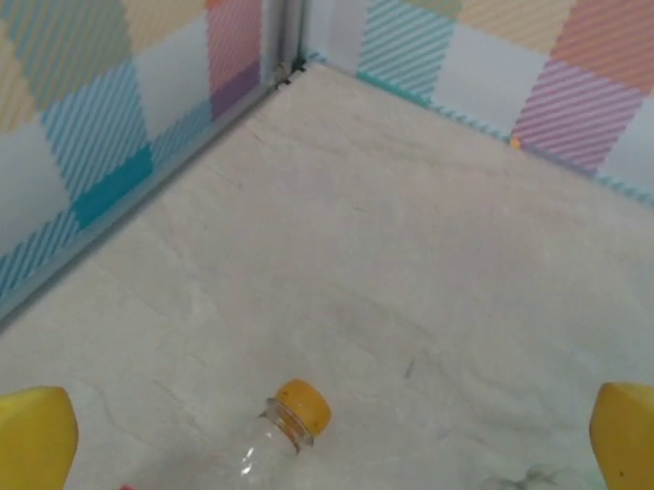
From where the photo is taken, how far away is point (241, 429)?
0.295m

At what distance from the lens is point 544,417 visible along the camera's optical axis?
0.320 m

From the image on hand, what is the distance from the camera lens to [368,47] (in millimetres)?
522

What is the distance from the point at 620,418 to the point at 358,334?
25.7cm

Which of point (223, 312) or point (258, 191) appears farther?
point (258, 191)

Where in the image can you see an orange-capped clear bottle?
(260, 451)

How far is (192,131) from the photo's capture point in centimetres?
49.6

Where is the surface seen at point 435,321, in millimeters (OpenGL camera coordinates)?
(74, -52, -353)

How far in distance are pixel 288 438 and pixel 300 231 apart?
6.44 inches

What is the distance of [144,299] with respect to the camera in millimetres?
338

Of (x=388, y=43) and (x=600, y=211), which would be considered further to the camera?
(x=388, y=43)

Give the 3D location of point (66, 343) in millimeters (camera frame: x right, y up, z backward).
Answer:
(-158, -60, -313)

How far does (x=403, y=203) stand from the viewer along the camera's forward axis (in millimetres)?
418

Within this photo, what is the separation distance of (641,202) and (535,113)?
0.403 ft

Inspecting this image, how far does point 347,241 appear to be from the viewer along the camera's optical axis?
0.387 meters

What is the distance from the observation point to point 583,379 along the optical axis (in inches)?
13.35

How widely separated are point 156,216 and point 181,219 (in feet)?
0.061

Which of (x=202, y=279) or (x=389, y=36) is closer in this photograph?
(x=202, y=279)
